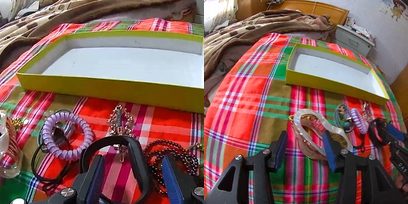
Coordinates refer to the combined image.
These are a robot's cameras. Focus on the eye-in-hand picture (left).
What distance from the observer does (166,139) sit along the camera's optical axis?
0.15m

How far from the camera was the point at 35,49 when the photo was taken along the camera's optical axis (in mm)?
412

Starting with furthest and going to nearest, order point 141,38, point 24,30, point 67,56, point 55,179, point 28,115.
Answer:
1. point 24,30
2. point 67,56
3. point 141,38
4. point 28,115
5. point 55,179

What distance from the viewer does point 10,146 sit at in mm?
162

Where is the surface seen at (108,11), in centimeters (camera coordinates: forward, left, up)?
(61.0, -1.3, 35.9)

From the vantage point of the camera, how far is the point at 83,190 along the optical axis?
7.8cm

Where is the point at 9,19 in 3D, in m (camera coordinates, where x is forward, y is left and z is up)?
(1.963, 1.383, 1.189)

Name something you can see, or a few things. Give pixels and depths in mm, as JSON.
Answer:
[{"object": "shallow yellow cardboard box", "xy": [117, 86], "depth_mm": 180}, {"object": "black wristband", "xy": [133, 152], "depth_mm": 126}]

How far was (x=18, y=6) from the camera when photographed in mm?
2013

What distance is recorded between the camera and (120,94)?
0.19 meters

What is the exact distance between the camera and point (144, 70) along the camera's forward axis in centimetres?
23.4

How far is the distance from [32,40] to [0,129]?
0.47 metres

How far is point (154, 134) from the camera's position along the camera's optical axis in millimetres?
157

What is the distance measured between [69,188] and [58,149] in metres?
0.07

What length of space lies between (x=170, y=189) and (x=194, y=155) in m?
0.06

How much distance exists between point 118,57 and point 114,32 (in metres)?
0.06

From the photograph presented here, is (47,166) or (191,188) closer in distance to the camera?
(191,188)

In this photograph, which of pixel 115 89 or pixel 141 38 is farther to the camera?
pixel 141 38
